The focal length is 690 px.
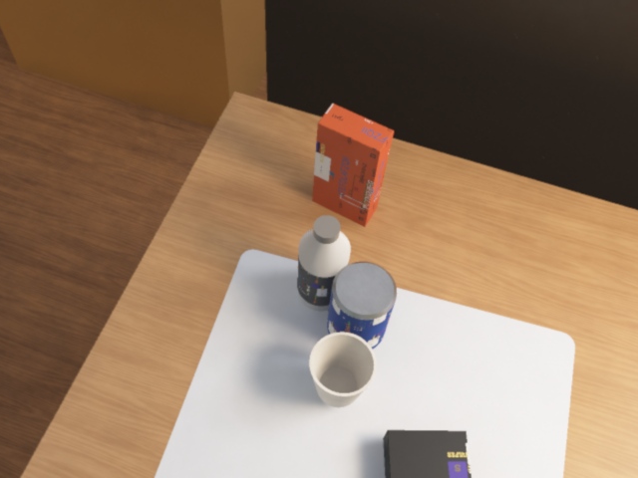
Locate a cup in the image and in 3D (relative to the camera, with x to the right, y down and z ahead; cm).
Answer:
(342,367), at (2.9, 15.8, 84.6)

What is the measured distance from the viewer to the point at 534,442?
32.08 inches

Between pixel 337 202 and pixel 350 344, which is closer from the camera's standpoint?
pixel 350 344

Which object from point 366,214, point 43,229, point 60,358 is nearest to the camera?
point 366,214

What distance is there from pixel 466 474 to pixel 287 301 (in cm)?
30.0

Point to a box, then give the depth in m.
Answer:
(350, 163), 0.859 m

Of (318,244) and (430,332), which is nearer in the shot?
(318,244)

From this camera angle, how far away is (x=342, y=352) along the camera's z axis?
0.818 m

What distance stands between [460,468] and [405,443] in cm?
6.4

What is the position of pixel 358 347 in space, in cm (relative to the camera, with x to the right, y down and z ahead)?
(4.5, 12.5, 79.8)

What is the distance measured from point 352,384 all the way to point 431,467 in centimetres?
13.5

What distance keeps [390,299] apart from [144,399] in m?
0.316

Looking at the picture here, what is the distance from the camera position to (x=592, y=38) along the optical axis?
38.31 inches

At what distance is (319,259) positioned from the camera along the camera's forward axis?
30.98 inches

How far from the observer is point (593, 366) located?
867mm

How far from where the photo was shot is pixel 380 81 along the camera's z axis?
1176 mm

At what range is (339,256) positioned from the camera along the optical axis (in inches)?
31.15

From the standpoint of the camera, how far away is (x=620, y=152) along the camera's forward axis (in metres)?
1.130

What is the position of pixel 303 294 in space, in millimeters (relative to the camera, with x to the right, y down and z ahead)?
(-19, 69, 867)

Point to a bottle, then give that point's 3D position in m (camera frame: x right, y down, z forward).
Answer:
(320, 262), at (0.002, 0.027, 0.789)

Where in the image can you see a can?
(362, 302)
